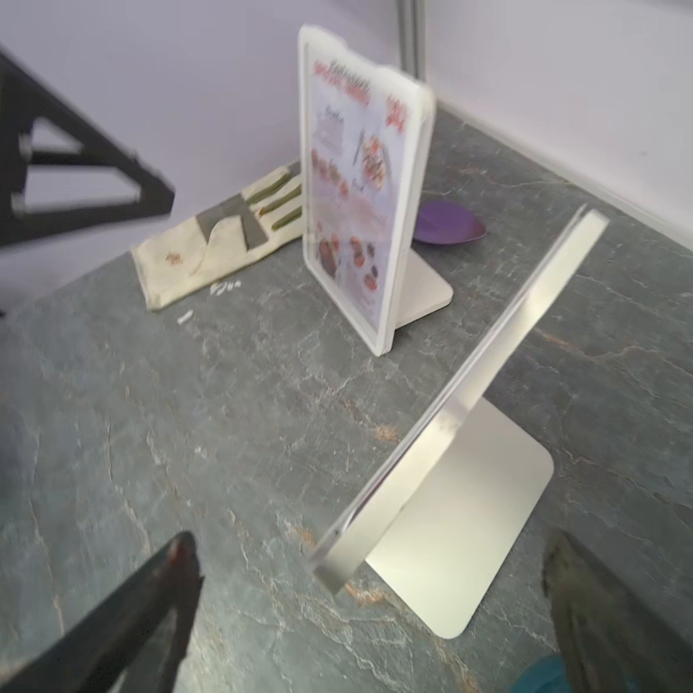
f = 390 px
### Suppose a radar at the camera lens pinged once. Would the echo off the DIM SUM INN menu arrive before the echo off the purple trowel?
yes

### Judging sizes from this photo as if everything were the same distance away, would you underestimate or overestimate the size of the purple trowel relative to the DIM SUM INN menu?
underestimate

